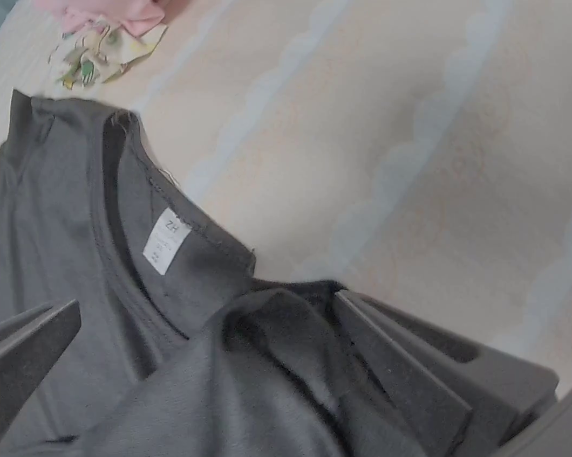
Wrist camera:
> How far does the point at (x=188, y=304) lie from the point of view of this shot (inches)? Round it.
5
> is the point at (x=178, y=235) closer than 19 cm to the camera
yes
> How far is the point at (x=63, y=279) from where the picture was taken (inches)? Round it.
6
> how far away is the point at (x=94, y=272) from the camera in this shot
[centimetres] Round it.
15
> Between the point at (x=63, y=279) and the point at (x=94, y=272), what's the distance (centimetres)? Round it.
4
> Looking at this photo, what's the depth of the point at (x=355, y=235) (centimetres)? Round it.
12
